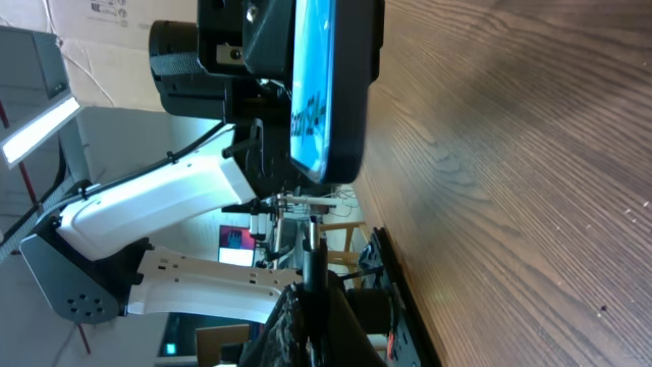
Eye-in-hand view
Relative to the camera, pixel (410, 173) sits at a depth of 0.51 metres.
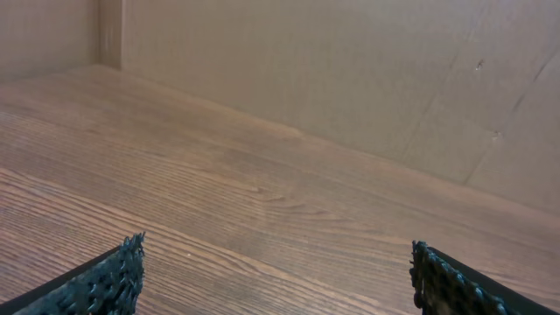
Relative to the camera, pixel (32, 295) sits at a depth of 0.06 metres.
